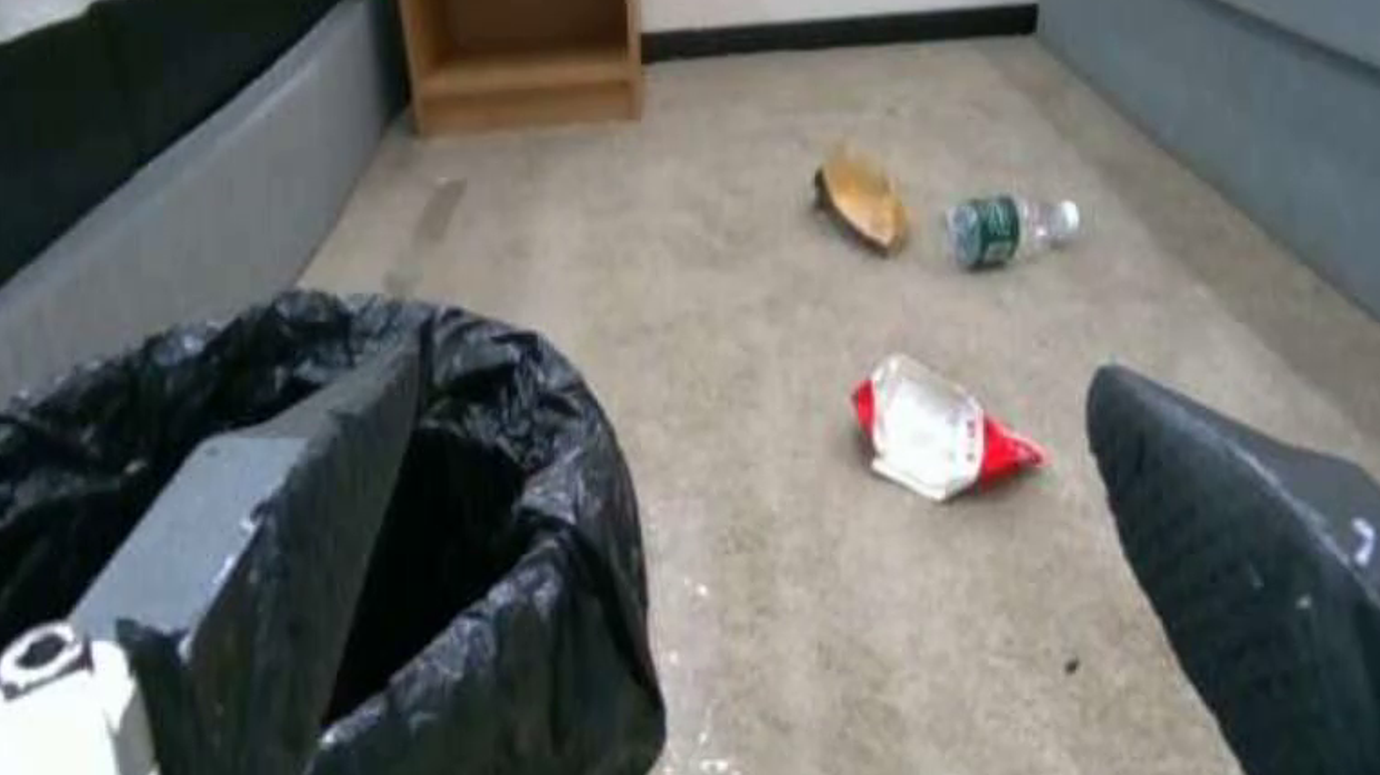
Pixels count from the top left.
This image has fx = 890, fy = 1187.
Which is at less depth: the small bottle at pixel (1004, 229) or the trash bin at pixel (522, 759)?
The trash bin.

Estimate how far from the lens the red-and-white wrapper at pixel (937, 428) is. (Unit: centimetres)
76.1 centimetres.

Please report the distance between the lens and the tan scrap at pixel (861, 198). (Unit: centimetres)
114.9 centimetres.

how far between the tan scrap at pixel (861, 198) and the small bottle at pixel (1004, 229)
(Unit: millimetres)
186 millimetres.

